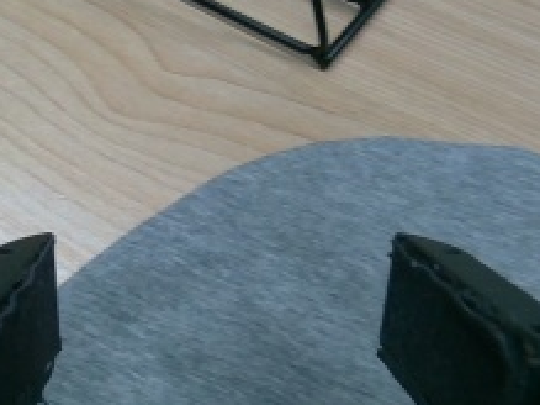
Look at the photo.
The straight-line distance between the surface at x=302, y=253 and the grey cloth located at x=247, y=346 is 3.1 cm.
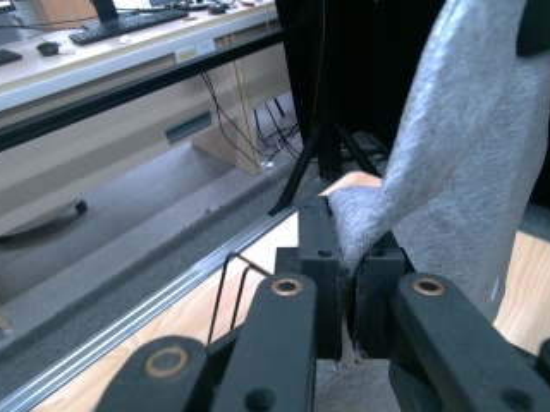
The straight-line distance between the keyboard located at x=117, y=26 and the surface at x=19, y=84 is 50.0 cm.
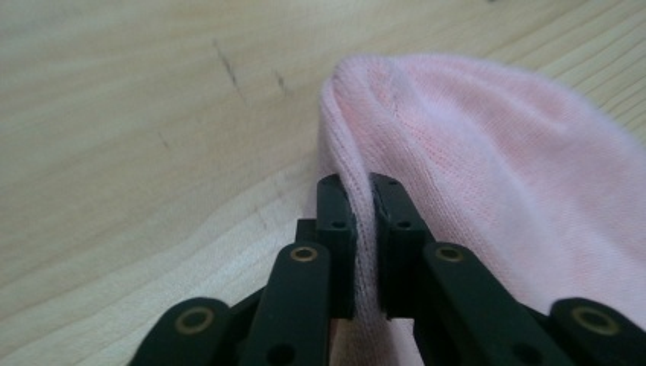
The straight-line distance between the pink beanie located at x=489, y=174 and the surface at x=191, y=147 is 13.3 cm.
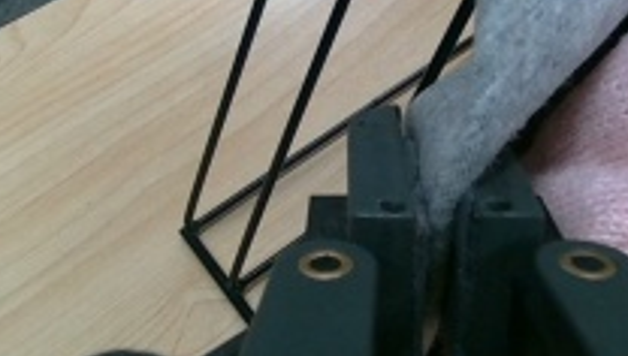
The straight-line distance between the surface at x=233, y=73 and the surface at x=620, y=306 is 15.4 cm.
